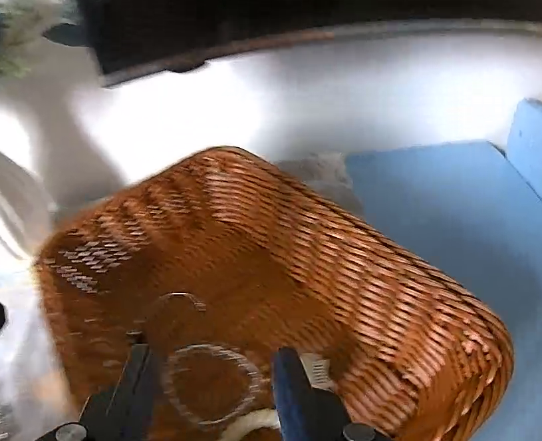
Is the spot at pixel 186,160 farther from the camera than the spot at pixel 383,112, or is it the other way around? Answer in a sentence.
Between the spot at pixel 383,112 and the spot at pixel 186,160, the one that lies farther from the camera is the spot at pixel 383,112.
Find the depth of the spot at pixel 274,262. [inches] Roughly is fine. Answer in a sentence.
Along the camera's viewing axis, the spot at pixel 274,262 is 12 inches out.
Guess how far the spot at pixel 339,337 is from the lens. [inches] Roughly is fine. Answer in a sentence.
The estimated depth of the spot at pixel 339,337 from the camera is 10 inches.
How far from the camera would you say the spot at pixel 300,232 is? [inches] Roughly is fine. Answer in a sentence.
The estimated depth of the spot at pixel 300,232 from the camera is 11 inches.
Compute the depth of the spot at pixel 437,62 in camera coordinates. [inches] Roughly is fine. Answer in a sentence.
The depth of the spot at pixel 437,62 is 14 inches.
Under 20 inches from the camera, the spot at pixel 217,306?
yes
If you stretched a string from the spot at pixel 437,62 straight to the spot at pixel 217,306, how long would it be? [inches] Roughly is fine. Answer in a sentence.
The spot at pixel 437,62 and the spot at pixel 217,306 are 12 inches apart.
